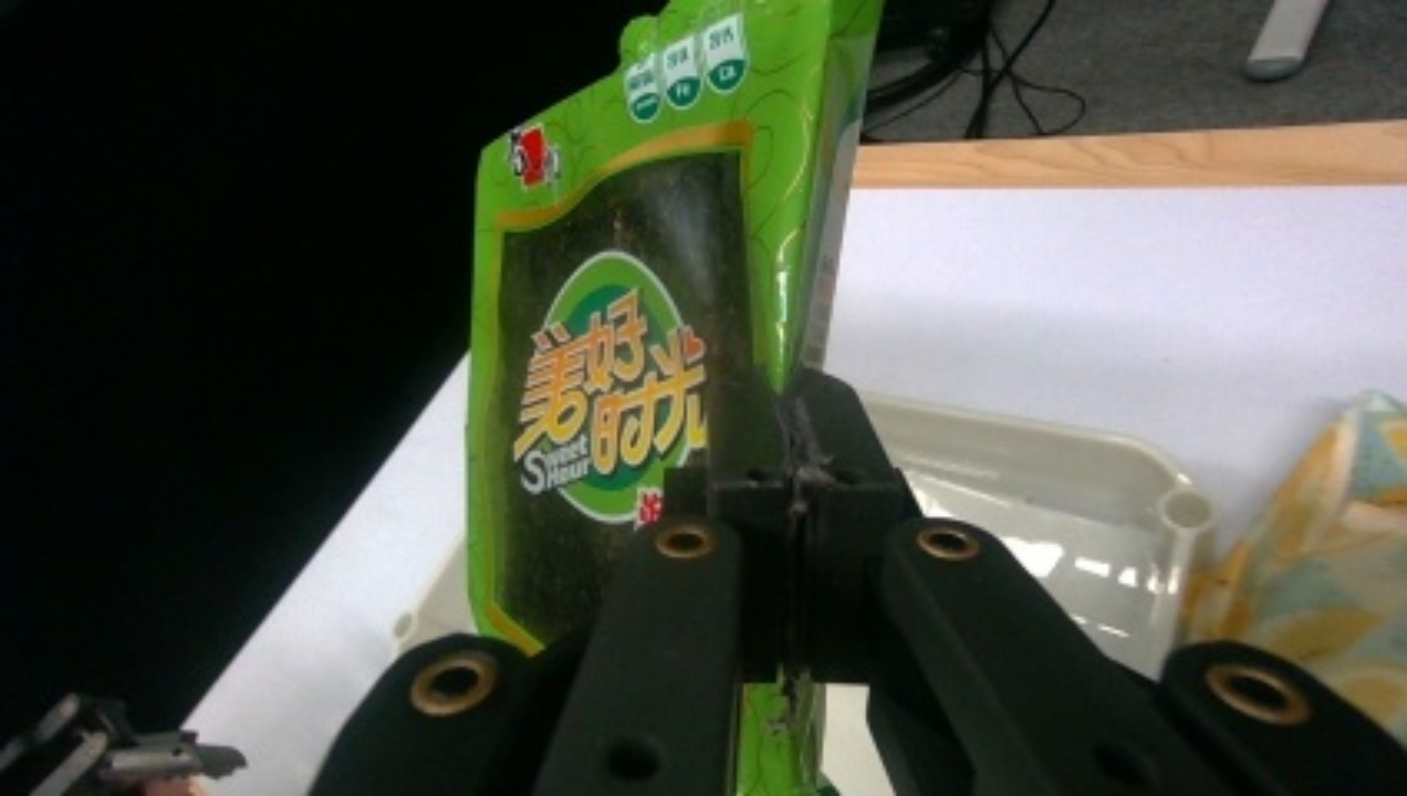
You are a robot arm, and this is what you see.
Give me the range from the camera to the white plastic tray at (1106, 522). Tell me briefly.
I'd estimate 10.8 inches.
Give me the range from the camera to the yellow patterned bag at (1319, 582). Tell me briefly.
7.4 inches from the camera.
